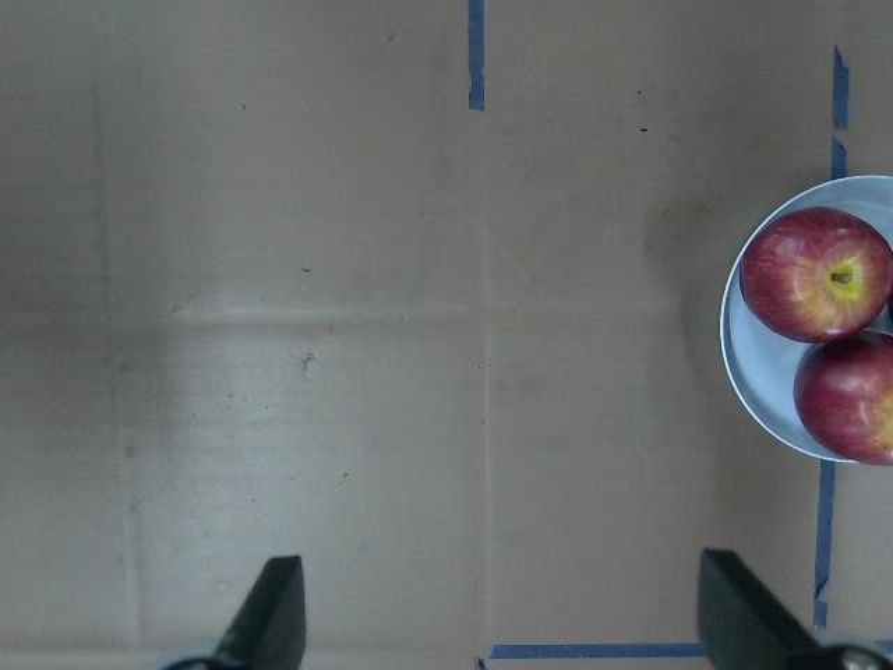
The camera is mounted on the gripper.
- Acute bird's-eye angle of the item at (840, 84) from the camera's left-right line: 87°
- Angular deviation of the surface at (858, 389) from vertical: 48°
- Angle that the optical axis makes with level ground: 84°
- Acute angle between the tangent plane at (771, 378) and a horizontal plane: 1°
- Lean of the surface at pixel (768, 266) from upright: 22°
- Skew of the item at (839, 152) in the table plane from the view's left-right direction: 87°
